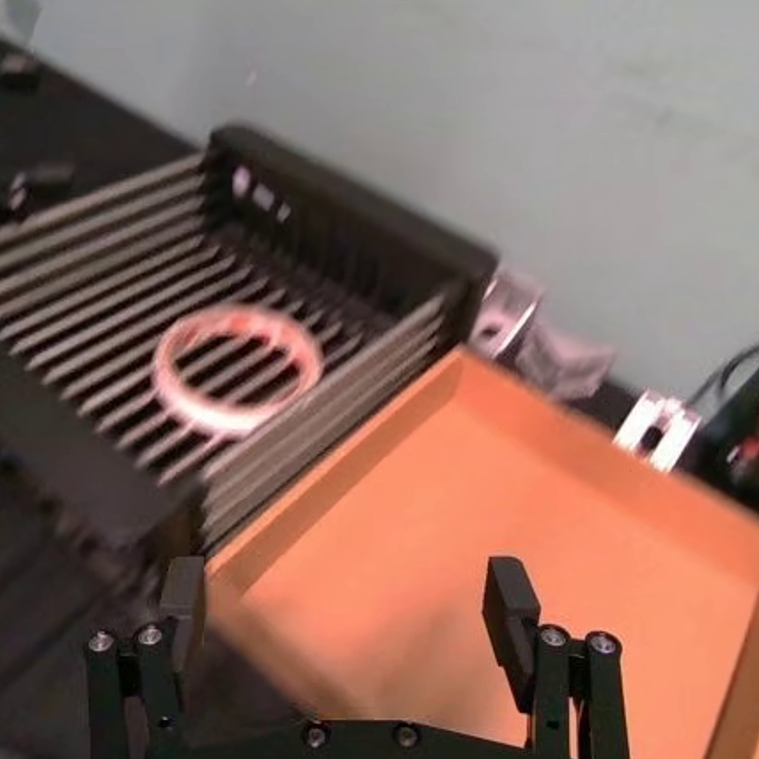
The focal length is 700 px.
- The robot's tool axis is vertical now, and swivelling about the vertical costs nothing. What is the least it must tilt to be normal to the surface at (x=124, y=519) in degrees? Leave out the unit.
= 2
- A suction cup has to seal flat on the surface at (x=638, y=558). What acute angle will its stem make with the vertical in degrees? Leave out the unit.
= 0
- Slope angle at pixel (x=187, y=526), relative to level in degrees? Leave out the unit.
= 88
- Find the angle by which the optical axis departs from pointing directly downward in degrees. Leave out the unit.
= 48
